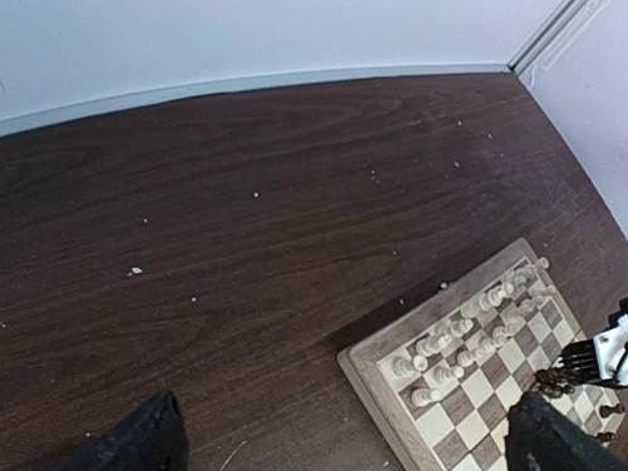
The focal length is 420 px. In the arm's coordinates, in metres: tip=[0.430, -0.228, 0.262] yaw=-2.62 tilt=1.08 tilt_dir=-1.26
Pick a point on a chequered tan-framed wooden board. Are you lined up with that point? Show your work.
Chequered tan-framed wooden board: at (448, 442)
Where the gripper would land if it went straight down: (227, 441)
Offset right in the picture ≈ 0.187 m
Offset up in the picture ≈ 0.003 m
Picture right, in the arm's axes = (cos(yaw), sin(yaw)) = (cos(-2.62), sin(-2.62)) = (-0.867, -0.498)
Picture up, in the arm's axes = (-sin(yaw), cos(yaw)) = (0.498, -0.867)
Move = offset right × picture right + offset up × picture up = 0.187 × (-0.867, -0.498) + 0.003 × (0.498, -0.867) = (-0.161, -0.096) m
Target = tip + move = (0.430, -0.228) + (-0.161, -0.096) = (0.269, -0.324) m
Distance to move = √((-0.161)² + (-0.096)²) = 0.187 m
Lined up (within 0.02 m)? 0.187 ≥ 0.02, so no
